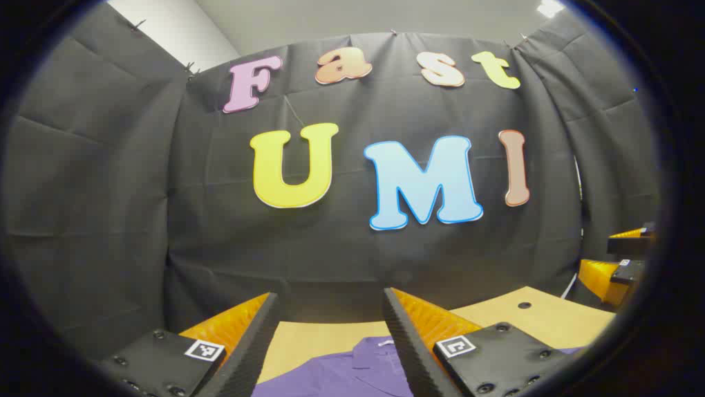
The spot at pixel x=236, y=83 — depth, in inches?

36.5 in

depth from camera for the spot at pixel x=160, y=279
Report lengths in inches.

27.8 in

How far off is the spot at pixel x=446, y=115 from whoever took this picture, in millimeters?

757 mm

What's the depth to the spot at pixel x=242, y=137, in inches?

34.0 in

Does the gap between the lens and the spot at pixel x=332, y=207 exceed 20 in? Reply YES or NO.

YES

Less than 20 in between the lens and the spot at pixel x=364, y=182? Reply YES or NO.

NO

